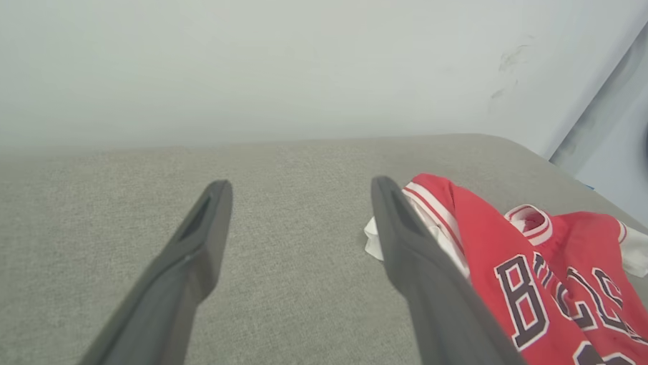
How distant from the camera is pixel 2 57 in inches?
14.93

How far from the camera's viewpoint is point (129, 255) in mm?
257

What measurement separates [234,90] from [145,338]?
0.52 metres

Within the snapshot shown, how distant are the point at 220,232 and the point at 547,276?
0.30 m

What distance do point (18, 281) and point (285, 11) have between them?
44.1cm

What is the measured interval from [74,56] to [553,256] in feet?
1.92

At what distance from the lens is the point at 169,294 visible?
66 millimetres

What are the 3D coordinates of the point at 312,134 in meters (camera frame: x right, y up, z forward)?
(-0.023, 0.091, 0.653)

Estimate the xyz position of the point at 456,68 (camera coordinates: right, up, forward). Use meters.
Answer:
(0.280, 0.241, 0.727)

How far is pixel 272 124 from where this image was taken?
1.979 ft

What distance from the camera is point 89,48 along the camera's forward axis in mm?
414

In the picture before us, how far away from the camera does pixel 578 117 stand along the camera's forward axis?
113.7 cm

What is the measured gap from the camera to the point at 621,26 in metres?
0.92

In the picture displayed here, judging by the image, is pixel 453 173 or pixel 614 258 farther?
pixel 453 173

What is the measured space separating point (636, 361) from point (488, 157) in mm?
342

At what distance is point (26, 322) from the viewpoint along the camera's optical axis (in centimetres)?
20.3

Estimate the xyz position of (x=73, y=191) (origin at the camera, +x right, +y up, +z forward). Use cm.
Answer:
(-22.2, -0.8, 30.2)

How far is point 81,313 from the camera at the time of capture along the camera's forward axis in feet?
0.70

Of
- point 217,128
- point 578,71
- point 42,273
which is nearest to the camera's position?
point 42,273

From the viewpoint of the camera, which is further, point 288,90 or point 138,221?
point 288,90

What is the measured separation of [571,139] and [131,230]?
1399mm

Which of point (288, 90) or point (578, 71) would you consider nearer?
point (288, 90)

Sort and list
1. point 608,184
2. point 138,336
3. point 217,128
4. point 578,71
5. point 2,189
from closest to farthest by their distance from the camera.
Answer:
1. point 138,336
2. point 2,189
3. point 217,128
4. point 578,71
5. point 608,184
